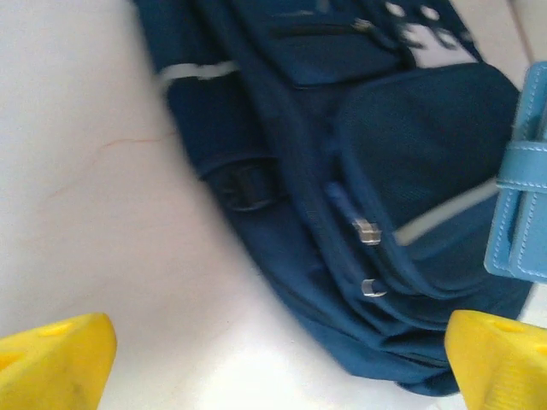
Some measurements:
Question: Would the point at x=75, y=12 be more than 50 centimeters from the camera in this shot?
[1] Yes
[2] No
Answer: [2]

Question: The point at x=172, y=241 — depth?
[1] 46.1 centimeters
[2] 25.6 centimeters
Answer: [2]

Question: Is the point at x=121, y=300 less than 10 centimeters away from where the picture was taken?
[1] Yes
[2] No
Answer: [2]

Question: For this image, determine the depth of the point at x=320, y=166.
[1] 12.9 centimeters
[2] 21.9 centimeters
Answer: [2]

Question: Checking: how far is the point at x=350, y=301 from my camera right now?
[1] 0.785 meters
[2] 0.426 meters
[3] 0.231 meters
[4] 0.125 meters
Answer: [3]

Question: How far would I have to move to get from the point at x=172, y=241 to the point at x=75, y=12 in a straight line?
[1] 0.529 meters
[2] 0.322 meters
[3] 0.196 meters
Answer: [3]

